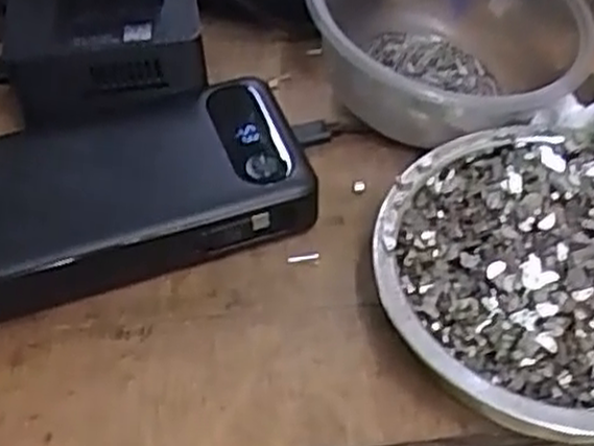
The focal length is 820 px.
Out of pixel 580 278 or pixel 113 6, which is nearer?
pixel 580 278

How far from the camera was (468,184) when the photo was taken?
296 mm

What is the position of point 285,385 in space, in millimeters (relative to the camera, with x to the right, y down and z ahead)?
(-4, 53, 268)

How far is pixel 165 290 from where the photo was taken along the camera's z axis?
298mm

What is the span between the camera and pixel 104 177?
29.8 centimetres

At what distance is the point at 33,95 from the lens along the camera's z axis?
321 mm

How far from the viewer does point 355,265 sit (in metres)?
0.302

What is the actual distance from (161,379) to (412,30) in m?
0.195

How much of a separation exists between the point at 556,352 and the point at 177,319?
0.128 meters

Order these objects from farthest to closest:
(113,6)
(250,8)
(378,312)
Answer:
1. (250,8)
2. (113,6)
3. (378,312)

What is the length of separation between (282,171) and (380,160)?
53 millimetres

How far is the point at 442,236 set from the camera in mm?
281

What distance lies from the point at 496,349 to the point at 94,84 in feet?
0.613

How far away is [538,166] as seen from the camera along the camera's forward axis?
29.5 cm

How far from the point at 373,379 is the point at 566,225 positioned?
0.084 meters

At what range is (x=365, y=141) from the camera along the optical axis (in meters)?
0.337

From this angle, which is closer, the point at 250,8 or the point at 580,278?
the point at 580,278

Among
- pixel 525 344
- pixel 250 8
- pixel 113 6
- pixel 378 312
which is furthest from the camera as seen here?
pixel 250 8

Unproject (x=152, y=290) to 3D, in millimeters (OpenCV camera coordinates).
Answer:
(-52, 25, 297)

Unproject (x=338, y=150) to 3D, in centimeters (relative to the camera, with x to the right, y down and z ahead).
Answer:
(1.7, -3.0, 33.8)

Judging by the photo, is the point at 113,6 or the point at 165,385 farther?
the point at 113,6

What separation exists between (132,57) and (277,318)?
0.121 m

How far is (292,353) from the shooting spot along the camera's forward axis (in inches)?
10.89
